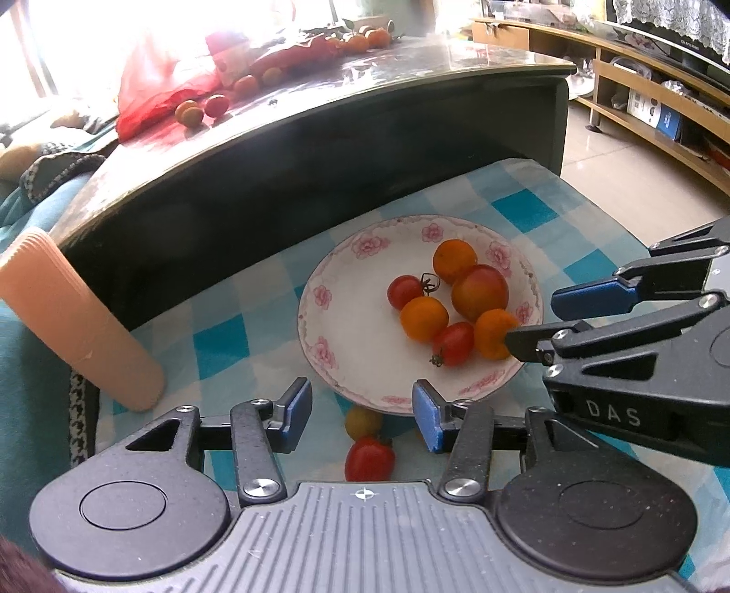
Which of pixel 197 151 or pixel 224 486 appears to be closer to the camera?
pixel 224 486

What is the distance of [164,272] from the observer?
11.88 inches

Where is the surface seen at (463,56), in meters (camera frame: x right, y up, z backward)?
(0.120, 0.303, -0.316)

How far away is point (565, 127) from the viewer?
356 mm

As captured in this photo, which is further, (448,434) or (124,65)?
(124,65)

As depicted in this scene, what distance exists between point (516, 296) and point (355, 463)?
167 millimetres

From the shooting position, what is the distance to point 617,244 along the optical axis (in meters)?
0.271

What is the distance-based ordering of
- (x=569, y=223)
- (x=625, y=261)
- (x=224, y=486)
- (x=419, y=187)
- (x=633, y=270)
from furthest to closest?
(x=419, y=187) > (x=569, y=223) > (x=625, y=261) > (x=224, y=486) > (x=633, y=270)

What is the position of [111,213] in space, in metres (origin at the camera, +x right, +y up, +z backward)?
(-0.218, 0.082, -0.227)

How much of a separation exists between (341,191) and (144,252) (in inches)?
7.97

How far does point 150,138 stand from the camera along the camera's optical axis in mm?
386

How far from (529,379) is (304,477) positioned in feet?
0.565

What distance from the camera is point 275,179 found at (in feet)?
0.932

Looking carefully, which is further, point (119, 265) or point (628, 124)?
point (628, 124)

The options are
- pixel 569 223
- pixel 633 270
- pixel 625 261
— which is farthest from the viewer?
pixel 569 223

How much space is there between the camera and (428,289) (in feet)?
0.859

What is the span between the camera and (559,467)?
2.42 inches

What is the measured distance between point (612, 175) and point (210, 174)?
43.84 inches

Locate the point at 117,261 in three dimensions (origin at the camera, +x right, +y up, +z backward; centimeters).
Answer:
(-23.8, 4.6, -26.5)

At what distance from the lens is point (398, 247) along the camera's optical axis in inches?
11.93

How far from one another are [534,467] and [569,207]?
34.4cm

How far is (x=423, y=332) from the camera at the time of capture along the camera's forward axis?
0.235 m

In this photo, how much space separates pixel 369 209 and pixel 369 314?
0.136 meters
